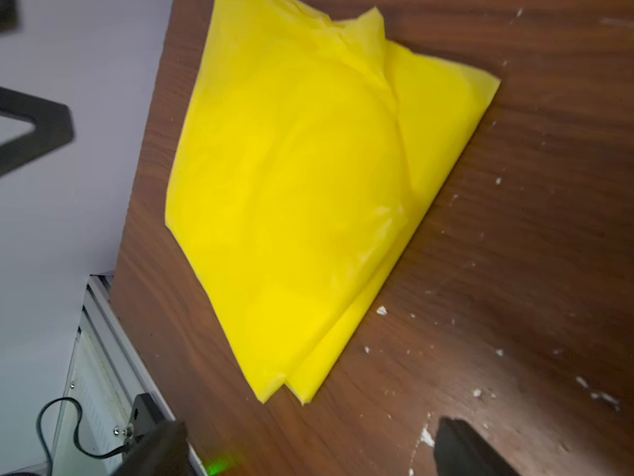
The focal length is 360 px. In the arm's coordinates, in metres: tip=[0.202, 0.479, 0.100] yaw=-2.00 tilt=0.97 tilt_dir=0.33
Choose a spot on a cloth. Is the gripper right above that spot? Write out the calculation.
Cloth: at (328, 124)
Going straight down, the gripper lands at: (439, 394)
Error right in the image ≈ -0.041 m
Error up in the image ≈ 0.121 m
Image right, in the arm's axes = (cos(yaw), sin(yaw)) = (cos(-2.00), sin(-2.00)) = (-0.416, -0.909)
Image up, in the arm's axes = (-sin(yaw), cos(yaw)) = (0.909, -0.416)
Move = error right · image right + error up · image up = -0.041 · (-0.416, -0.909) + 0.121 · (0.909, -0.416) = (0.127, -0.013) m
New position = tip + move = (0.202, 0.479) + (0.127, -0.013) = (0.329, 0.466) m
Distance to move = √(0.127² + (-0.013)²) = 0.128 m
Lined up (within 0.02 m)? 0.128 ≥ 0.02, so no
